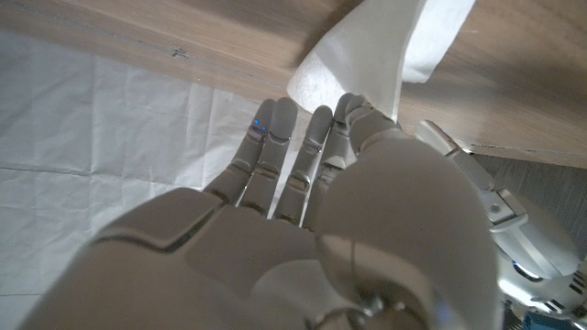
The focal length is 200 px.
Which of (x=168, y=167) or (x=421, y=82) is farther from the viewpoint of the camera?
(x=168, y=167)

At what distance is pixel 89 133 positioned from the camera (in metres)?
0.48

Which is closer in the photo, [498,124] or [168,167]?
[498,124]

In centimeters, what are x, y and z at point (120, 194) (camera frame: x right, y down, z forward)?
(-44.5, 5.3, 51.4)

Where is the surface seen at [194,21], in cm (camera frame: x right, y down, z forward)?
(-8.4, -11.5, 16.8)

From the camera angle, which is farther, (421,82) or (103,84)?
(103,84)

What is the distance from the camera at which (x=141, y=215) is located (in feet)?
0.20

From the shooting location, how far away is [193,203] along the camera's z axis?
7.1cm

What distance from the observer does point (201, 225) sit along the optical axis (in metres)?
0.07

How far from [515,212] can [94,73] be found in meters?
0.72

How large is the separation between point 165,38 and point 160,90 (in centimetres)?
33.0

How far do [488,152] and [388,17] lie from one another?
719 millimetres

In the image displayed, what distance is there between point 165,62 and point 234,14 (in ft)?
0.98

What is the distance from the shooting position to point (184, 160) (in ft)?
1.75

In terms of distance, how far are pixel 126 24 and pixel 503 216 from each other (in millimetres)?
360

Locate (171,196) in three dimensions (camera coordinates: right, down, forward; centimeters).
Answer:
(-4.3, 0.8, 7.1)

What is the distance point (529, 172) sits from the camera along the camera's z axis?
141.5 cm

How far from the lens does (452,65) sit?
0.464 ft

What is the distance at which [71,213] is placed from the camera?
49.8 centimetres

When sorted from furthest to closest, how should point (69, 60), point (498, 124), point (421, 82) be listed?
1. point (69, 60)
2. point (498, 124)
3. point (421, 82)

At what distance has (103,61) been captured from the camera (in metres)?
0.46

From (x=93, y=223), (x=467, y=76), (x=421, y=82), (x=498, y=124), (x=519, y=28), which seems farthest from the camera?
(x=93, y=223)

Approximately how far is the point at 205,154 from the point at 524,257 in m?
0.57
